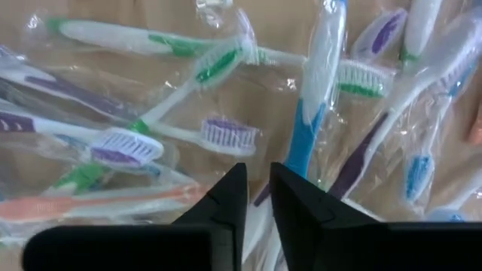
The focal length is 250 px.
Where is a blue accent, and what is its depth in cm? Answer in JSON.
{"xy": [417, 172], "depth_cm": 13.2}
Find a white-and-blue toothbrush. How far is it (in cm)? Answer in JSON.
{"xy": [327, 41], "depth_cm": 11.4}
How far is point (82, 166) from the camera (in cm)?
12.8
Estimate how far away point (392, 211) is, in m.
0.138
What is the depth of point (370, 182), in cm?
13.7
